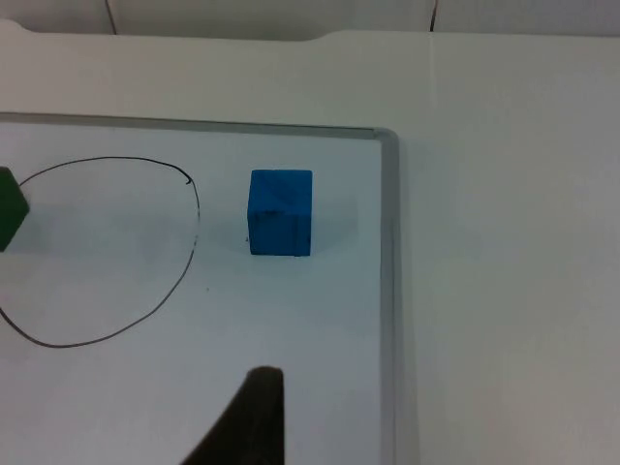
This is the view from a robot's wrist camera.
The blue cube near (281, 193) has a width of 0.05 m.
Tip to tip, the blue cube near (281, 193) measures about 0.07 m.
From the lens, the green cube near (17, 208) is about 0.49 m away.
